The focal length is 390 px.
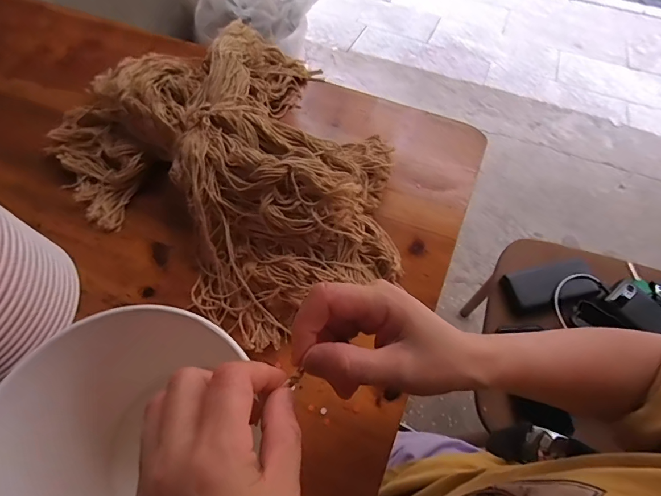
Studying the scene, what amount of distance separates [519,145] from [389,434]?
4.131ft

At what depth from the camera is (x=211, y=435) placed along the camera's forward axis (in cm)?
16.8

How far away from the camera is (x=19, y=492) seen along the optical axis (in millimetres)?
231

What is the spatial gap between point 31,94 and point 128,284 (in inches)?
12.69

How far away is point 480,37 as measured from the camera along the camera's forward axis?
6.035 feet

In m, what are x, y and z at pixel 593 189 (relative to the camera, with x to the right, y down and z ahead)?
(0.846, -0.189, 1.266)

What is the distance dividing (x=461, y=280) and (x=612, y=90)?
1.23 meters

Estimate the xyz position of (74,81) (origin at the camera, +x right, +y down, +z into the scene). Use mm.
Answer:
(-337, -220, 520)

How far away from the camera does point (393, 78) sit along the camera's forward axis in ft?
4.71

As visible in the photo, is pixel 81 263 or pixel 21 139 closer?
pixel 81 263

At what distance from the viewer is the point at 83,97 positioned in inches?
19.94

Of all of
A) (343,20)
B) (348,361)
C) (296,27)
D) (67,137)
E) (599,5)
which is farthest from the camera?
(599,5)

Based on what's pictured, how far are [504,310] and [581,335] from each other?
0.39 meters

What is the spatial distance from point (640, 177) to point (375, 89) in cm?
92.7

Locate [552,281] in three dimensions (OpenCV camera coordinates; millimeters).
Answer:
(382, 57, 677)

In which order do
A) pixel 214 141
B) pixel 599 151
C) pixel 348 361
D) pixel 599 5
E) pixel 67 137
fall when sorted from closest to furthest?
1. pixel 348 361
2. pixel 214 141
3. pixel 67 137
4. pixel 599 151
5. pixel 599 5

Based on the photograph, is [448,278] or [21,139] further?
[448,278]

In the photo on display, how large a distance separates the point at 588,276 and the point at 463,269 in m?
0.47

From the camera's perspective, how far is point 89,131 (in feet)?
1.48

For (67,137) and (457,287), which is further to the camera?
(457,287)

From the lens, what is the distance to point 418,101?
1.41 metres

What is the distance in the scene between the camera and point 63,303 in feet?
1.21

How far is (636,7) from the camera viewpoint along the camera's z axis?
210.4 cm
